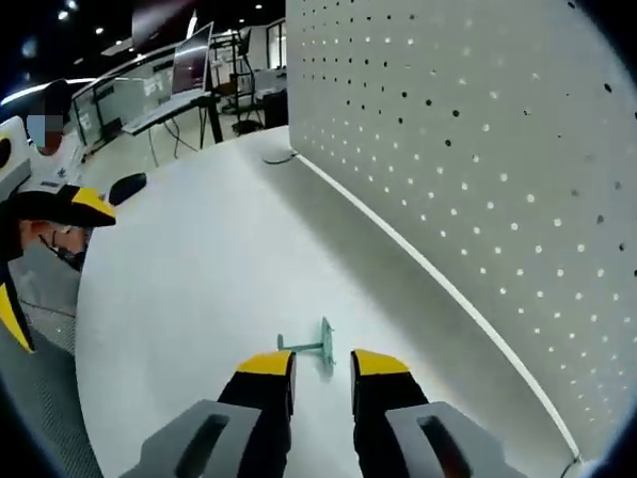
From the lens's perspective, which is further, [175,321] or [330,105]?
[330,105]

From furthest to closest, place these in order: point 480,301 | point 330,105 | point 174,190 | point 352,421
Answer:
point 174,190 → point 330,105 → point 480,301 → point 352,421

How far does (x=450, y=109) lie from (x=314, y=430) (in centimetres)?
25.1

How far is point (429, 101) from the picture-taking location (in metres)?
0.138

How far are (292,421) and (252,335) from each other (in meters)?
0.078

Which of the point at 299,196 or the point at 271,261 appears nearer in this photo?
the point at 271,261

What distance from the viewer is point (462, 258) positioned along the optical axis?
17.0 cm

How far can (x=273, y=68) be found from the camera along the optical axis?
4.295 m

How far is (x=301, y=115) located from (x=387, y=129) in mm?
182

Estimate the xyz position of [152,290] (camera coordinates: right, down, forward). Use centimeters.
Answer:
(-18.2, 5.4, 19.2)

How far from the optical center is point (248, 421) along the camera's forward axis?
0.050 meters

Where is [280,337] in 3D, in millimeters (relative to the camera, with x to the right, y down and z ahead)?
(-31, 79, 167)

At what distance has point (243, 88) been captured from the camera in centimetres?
363.5

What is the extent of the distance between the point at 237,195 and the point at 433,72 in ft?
0.934

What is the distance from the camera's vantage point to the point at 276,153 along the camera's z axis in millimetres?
402

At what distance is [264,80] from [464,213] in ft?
17.159

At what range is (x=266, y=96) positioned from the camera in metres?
2.126

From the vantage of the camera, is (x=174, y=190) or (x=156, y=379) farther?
(x=174, y=190)

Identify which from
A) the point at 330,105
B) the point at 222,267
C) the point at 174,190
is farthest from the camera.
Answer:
the point at 174,190

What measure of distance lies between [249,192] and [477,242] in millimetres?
289

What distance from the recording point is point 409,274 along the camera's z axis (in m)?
0.211

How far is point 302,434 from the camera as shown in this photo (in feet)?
0.369

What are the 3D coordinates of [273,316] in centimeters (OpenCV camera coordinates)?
(-3.8, 6.6, 18.1)
